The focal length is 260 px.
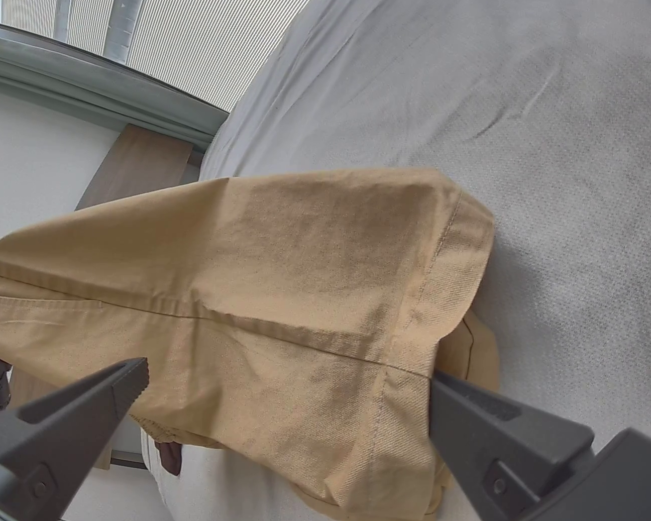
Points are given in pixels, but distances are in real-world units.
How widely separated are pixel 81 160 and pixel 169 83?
1.951 feet

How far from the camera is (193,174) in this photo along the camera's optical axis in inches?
45.95

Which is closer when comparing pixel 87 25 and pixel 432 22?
pixel 432 22

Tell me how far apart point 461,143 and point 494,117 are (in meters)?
0.028

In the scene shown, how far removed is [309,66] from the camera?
419 millimetres

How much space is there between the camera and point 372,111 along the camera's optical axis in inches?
9.57

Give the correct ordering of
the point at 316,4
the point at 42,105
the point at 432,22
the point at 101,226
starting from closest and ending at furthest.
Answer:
the point at 101,226 → the point at 432,22 → the point at 316,4 → the point at 42,105

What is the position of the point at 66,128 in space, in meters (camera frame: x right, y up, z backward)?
(-1.302, 0.658, -0.799)

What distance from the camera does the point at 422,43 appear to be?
204 mm

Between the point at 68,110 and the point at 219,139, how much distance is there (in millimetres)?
929

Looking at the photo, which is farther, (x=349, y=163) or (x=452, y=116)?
(x=349, y=163)

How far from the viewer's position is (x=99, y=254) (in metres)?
0.162

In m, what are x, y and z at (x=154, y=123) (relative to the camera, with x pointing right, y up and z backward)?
(-0.840, 0.684, -1.005)

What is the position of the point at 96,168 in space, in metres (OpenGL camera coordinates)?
(-1.072, 0.421, -0.873)

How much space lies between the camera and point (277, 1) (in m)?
0.740

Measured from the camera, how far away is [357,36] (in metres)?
0.303

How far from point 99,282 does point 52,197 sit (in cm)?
113.4

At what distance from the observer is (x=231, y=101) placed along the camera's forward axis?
112.0cm

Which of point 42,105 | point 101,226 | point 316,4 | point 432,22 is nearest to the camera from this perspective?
point 101,226

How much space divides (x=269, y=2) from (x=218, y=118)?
60.4 centimetres

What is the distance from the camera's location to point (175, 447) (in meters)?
0.375

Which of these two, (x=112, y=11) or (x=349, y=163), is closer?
(x=349, y=163)

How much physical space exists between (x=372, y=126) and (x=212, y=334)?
23.5 centimetres
